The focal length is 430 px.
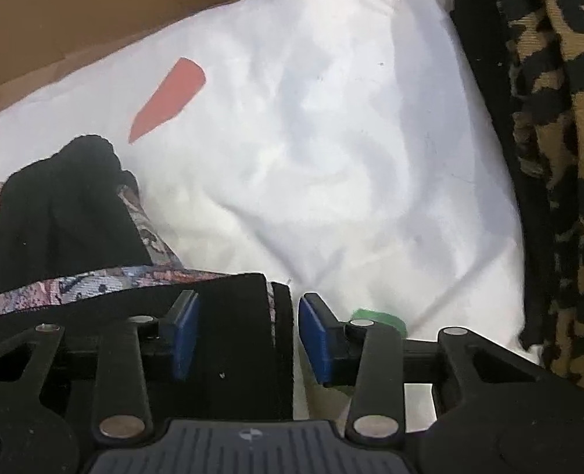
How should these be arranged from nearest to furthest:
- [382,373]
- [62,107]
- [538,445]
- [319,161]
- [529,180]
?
1. [538,445]
2. [382,373]
3. [529,180]
4. [319,161]
5. [62,107]

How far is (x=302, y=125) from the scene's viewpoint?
22.5 centimetres

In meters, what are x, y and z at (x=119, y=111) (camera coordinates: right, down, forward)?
(-0.138, -0.100, 0.317)

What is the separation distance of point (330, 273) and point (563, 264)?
0.325ft

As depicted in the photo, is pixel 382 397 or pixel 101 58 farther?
pixel 101 58

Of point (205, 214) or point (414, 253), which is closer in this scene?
point (414, 253)

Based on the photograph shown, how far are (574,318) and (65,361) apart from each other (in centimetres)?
15.4

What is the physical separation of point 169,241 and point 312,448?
0.197 meters

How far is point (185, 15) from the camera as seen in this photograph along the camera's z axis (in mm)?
353

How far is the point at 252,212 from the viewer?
222mm

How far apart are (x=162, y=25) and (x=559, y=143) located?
0.377 meters

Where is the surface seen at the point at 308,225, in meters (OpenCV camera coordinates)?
(0.008, -0.006, 0.204)

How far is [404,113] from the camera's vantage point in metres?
0.197

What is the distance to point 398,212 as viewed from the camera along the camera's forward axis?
0.182m

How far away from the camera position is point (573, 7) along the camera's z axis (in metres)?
0.102

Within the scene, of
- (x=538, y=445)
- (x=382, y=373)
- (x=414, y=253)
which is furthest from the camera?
(x=414, y=253)

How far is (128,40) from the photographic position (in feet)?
1.266

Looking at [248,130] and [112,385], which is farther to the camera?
[248,130]

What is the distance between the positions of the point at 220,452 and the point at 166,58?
33.5cm

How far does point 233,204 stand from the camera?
230 millimetres

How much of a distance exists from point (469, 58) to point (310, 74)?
91 mm

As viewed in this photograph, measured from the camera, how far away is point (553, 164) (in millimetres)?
115

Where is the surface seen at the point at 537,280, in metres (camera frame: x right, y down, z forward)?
(0.095, 0.018, 0.146)
